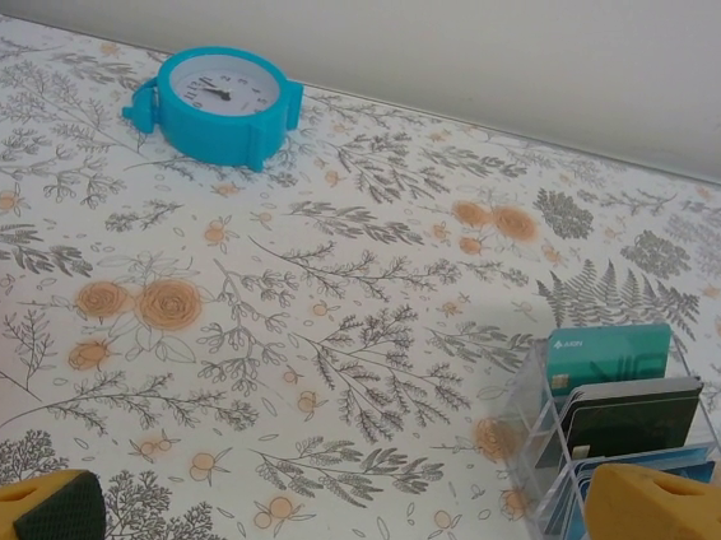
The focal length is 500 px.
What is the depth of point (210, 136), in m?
0.381
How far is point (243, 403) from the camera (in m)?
0.293
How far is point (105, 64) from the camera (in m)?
0.444
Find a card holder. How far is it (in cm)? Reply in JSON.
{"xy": [550, 483], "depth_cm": 26.9}
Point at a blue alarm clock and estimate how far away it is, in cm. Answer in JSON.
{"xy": [223, 105], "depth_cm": 40.1}
